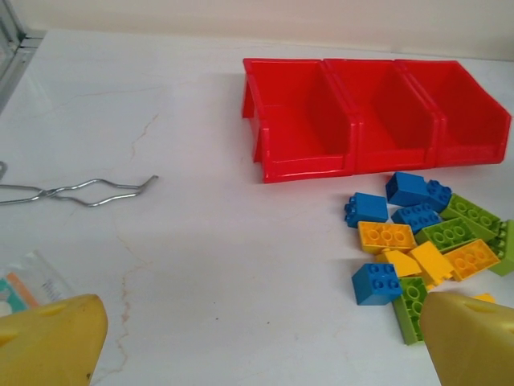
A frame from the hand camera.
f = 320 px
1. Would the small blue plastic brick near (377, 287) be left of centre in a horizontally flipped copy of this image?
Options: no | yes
yes
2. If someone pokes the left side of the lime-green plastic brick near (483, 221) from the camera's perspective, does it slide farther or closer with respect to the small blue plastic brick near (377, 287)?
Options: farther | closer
farther
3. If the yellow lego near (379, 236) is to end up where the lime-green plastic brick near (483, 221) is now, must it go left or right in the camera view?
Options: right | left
right
